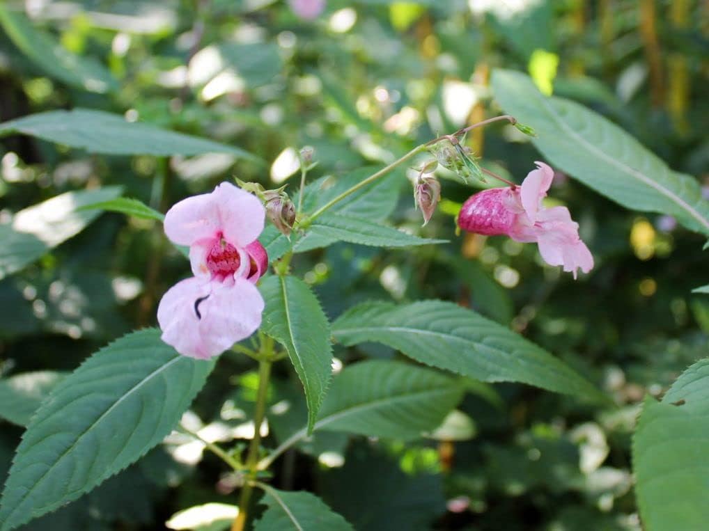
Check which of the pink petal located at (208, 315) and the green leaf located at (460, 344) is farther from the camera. the green leaf
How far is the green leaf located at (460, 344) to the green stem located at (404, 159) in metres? 0.069 m
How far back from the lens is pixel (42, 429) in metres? 0.299 m
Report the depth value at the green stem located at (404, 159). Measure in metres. 0.300 m
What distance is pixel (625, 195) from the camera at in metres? 0.366 m
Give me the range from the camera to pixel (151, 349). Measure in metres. 0.326 m
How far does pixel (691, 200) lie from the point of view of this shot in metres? 0.372 m
